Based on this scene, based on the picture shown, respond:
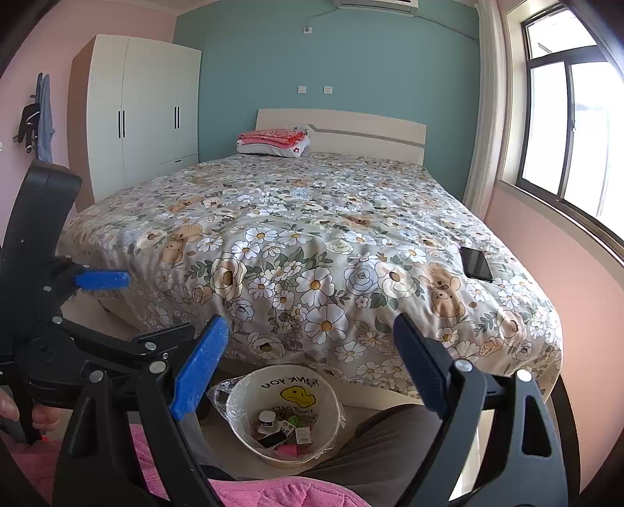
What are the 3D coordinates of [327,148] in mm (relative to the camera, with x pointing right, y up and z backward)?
(181, 1089, -2252)

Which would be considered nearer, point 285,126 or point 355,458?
point 355,458

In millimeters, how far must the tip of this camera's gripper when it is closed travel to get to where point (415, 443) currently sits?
255

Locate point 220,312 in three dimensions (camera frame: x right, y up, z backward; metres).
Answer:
(-0.182, -0.117, -0.458)

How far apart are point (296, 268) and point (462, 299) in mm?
332

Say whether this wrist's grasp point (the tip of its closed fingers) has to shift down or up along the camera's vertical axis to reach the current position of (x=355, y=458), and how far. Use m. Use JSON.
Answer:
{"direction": "down", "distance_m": 0.235}

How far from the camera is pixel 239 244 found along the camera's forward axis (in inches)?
19.85

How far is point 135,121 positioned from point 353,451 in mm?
2710

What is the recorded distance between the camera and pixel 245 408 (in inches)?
18.13

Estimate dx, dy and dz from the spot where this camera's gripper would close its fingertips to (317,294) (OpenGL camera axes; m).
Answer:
(0.013, -0.033, -0.295)

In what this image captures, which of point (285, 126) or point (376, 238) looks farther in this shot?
point (285, 126)

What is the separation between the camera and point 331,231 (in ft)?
1.974

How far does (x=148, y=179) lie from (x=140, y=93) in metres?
0.949

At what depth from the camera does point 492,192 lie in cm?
159.0

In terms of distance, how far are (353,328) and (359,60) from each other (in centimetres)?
255.6

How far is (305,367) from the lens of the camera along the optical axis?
529 millimetres

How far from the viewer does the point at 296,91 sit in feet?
6.910

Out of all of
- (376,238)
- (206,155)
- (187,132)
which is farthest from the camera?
(206,155)

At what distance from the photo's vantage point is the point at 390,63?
5.636 feet

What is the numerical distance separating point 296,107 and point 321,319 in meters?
2.462

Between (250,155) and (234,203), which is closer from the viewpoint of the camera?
(234,203)

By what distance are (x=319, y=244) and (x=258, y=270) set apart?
0.451ft

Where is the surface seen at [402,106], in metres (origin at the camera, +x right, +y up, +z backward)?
(0.924, 1.487, -1.918)

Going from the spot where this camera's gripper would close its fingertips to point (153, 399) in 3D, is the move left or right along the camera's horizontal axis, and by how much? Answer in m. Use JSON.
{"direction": "left", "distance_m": 0.055}

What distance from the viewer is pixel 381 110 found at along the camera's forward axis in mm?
2004

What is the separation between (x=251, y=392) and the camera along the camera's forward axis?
513 mm

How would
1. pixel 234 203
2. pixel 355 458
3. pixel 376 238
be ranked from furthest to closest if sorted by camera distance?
pixel 234 203, pixel 376 238, pixel 355 458
